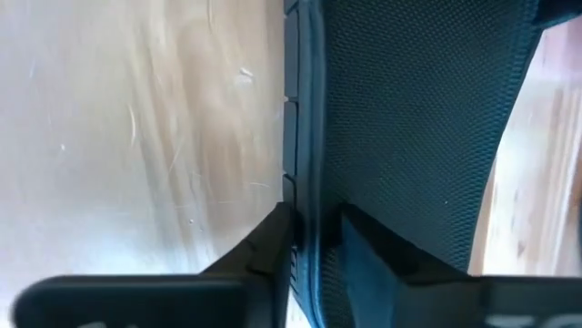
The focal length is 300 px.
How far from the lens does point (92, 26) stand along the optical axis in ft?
0.267

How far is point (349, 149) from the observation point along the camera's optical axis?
11.2 centimetres

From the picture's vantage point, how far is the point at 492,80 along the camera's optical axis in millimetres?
134

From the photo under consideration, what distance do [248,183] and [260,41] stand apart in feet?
0.165

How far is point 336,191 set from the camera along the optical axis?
11.1 cm

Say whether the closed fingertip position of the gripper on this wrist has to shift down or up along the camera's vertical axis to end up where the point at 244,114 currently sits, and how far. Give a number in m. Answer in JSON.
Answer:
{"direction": "up", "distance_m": 0.037}

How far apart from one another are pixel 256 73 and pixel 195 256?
6.9 centimetres

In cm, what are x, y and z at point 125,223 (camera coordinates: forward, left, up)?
(9.5, 5.5, -1.9)

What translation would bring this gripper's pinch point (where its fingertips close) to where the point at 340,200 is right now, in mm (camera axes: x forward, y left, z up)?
(3, -8, 6)

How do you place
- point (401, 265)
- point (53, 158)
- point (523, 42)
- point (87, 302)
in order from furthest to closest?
1. point (523, 42)
2. point (53, 158)
3. point (401, 265)
4. point (87, 302)

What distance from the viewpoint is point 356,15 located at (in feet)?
0.336

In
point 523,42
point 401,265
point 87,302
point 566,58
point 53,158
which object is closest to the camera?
point 87,302

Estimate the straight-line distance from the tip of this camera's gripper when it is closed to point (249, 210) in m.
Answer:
0.027

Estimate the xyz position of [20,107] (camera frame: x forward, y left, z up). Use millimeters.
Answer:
(79, 74, 16)

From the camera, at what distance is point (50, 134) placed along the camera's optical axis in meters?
0.083

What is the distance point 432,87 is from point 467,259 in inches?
3.87

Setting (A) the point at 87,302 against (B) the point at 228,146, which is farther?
(B) the point at 228,146

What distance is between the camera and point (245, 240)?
2.89 inches

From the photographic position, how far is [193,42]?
0.092 metres

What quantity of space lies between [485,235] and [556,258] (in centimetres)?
9.7

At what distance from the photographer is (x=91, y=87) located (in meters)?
0.084

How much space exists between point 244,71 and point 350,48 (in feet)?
0.126

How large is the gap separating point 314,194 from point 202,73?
56mm

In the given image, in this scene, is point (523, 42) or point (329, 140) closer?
point (329, 140)

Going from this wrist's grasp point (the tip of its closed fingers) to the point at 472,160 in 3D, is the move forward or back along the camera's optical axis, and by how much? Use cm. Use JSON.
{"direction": "forward", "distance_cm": 3.2}

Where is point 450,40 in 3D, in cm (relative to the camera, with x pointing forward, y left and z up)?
(12.0, -6.5, 5.2)
